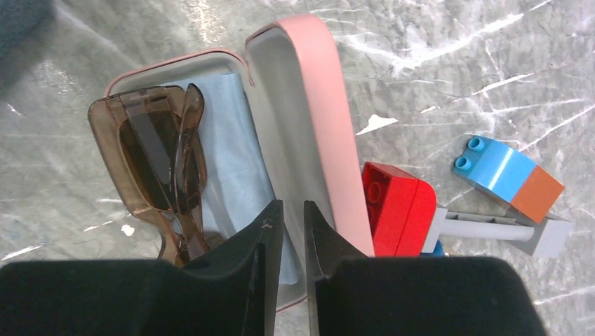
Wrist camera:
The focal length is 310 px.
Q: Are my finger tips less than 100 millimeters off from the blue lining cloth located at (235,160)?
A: Yes
